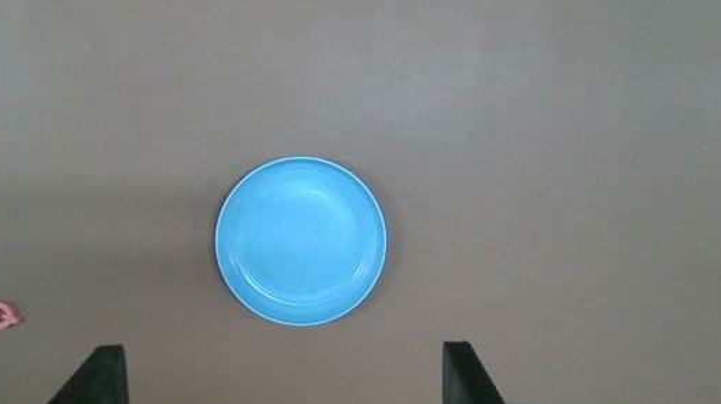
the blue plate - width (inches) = 7.7
